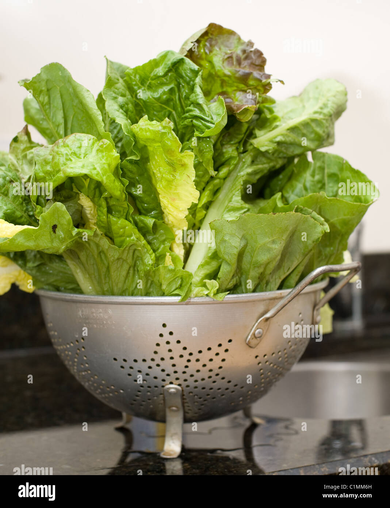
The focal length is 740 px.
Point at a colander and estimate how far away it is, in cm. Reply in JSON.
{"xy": [184, 348], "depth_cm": 64.8}
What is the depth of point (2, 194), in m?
0.664
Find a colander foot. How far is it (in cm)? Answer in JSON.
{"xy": [173, 421], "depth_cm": 68.8}
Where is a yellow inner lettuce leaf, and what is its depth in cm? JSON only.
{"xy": [168, 170], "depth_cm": 63.3}
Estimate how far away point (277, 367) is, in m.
0.702
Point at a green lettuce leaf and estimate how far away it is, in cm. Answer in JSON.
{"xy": [270, 153], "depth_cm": 70.7}
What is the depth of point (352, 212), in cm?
67.6
